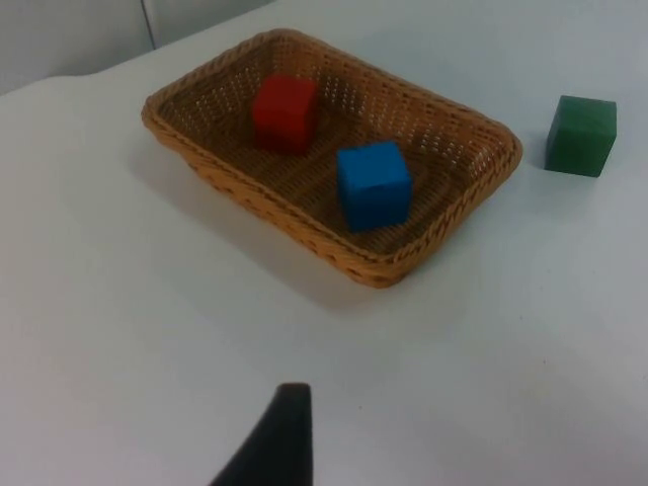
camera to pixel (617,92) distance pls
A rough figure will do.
~0.66 meters.

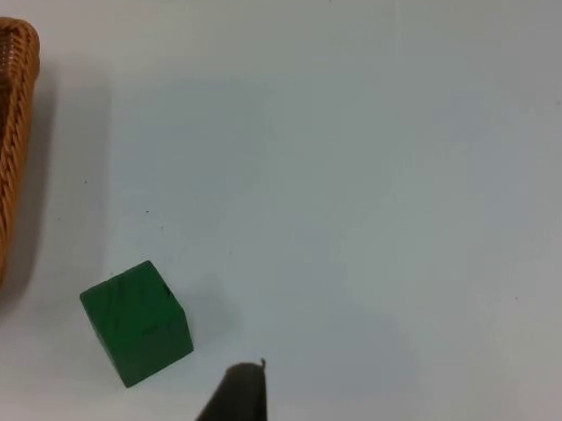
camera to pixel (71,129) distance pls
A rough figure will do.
~0.59 meters.

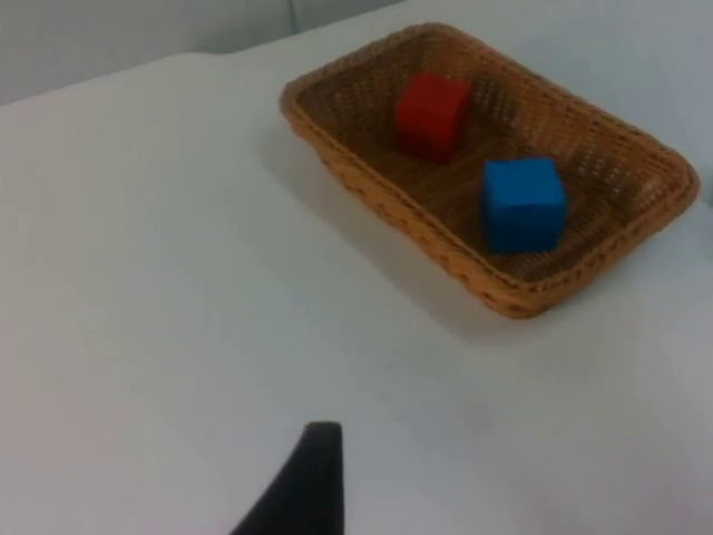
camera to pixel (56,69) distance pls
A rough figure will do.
~0.68 meters.

